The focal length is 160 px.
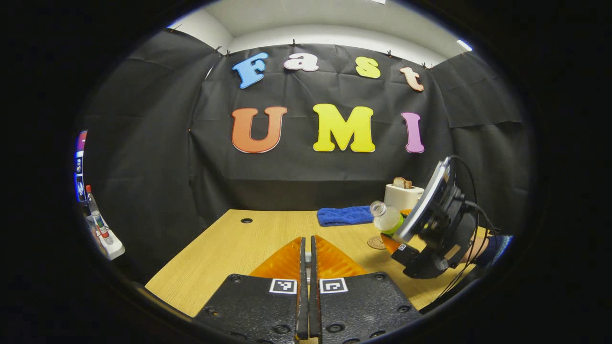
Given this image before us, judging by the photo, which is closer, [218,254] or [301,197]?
[218,254]

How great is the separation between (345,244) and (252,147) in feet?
2.02

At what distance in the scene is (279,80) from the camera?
2.393 ft

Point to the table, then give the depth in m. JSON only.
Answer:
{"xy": [229, 248], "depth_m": 0.354}

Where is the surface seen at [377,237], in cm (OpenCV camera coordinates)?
(24.6, 23.9, 43.6)

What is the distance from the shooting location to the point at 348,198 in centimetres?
71.9

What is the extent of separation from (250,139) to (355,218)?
62.8 cm

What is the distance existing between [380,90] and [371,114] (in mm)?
262

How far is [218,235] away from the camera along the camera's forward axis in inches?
16.44

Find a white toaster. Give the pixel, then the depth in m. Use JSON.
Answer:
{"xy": [402, 195], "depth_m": 0.551}

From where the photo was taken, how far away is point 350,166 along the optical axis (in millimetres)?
712

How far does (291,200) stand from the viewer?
706 mm

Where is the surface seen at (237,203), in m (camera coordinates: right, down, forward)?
(-0.338, 0.162, 0.704)

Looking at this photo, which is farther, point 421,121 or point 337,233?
point 421,121

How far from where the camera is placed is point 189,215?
0.60m

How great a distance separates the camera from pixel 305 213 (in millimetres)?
687

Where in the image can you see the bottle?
(385, 217)

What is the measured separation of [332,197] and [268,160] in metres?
0.36

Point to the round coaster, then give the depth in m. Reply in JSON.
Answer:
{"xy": [377, 242], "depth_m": 0.399}

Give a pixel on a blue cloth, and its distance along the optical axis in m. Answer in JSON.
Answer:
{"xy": [344, 216], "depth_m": 0.583}

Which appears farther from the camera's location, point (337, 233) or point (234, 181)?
point (234, 181)

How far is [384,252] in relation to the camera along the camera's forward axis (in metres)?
0.35
